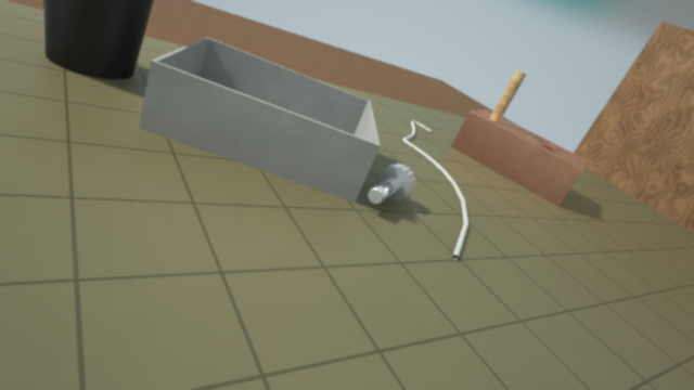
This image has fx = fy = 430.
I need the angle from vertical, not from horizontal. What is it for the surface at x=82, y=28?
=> ~5 deg
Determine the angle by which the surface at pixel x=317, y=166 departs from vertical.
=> ~0 deg
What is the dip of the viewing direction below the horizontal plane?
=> ~25 deg
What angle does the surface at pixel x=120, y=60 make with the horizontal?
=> ~85 deg
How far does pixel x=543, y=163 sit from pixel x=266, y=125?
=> ~31.1 centimetres
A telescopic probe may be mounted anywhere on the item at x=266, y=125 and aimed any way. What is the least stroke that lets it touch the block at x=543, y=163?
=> ~16.7 centimetres
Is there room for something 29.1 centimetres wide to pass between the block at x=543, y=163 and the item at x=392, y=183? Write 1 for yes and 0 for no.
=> 0
